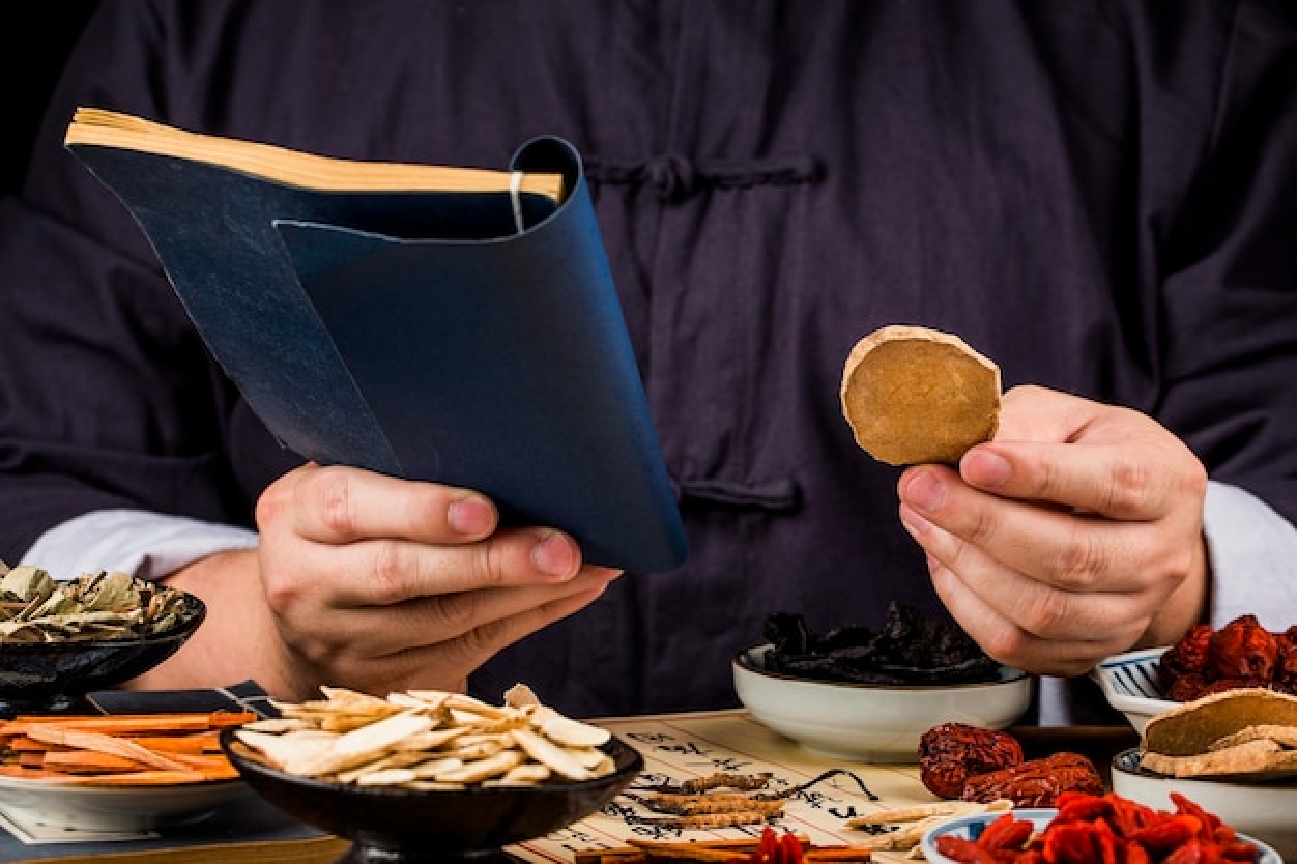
Is the yellowed book page @ <297, 162> farther from the camera than the white ceramic bowl @ <871, 709>? Answer yes or no.
Answer:
no
Is the blue book cover @ <421, 334> farther from the camera than point <1101, 272>? Answer yes or no.
Answer:
no
Is point <531, 284> farther from the camera than point <23, 108>? Answer yes or no.
Answer:
no
Is the orange dried slice @ <918, 396> farther from the camera than point <1285, 448>? Answer yes or no.
Answer:
no
Please compute the straight-line distance between the orange dried slice @ <918, 396> and the white ceramic bowl @ <871, 709>. Report lengths in centimetres. A rough figure will do.
Answer:
12
